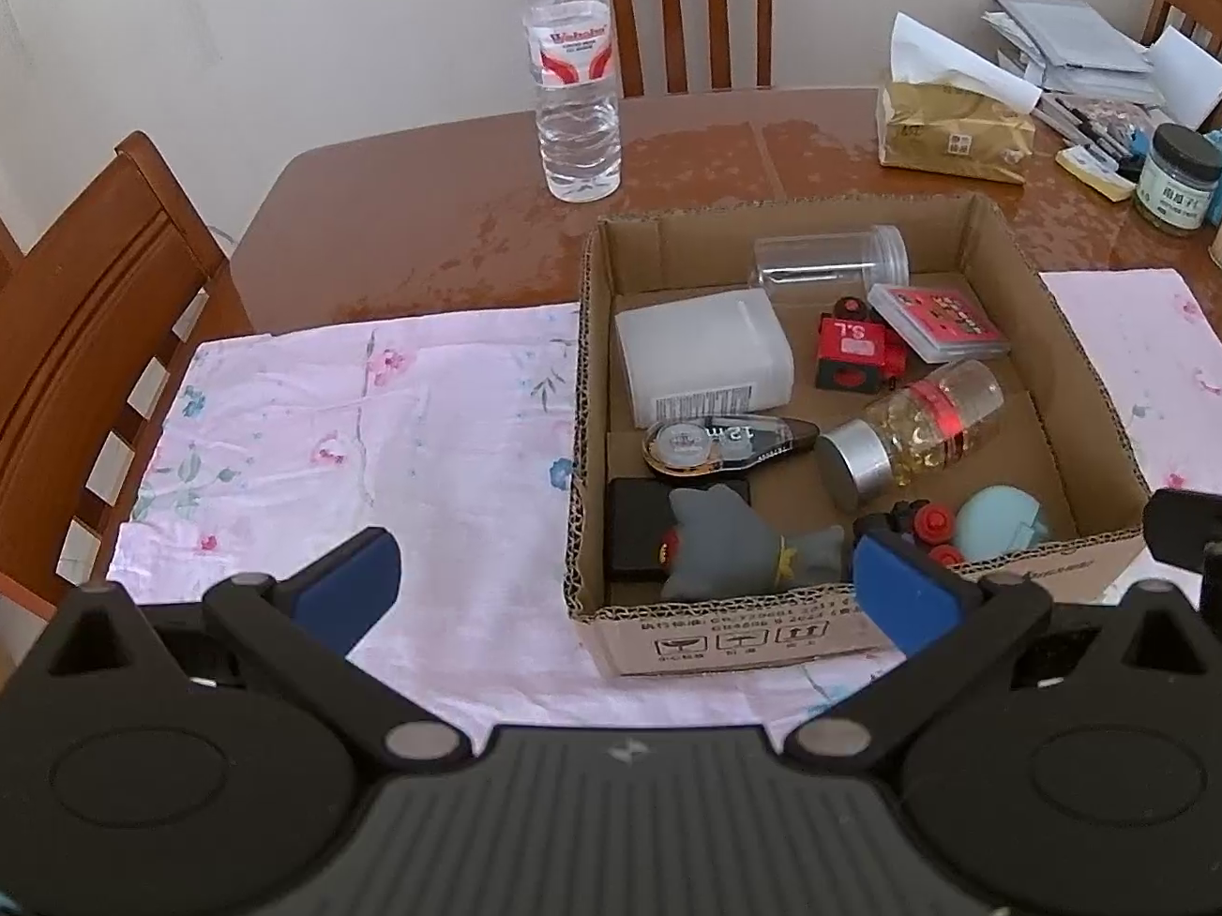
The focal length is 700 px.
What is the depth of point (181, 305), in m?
0.531
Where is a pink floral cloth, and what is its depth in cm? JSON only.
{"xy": [435, 427], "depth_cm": 39.8}
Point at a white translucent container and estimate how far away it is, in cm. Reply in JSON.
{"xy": [706, 354], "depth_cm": 34.5}
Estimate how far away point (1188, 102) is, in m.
0.929
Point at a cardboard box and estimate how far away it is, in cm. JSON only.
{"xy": [1060, 443], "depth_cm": 31.6}
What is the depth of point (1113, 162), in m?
0.509
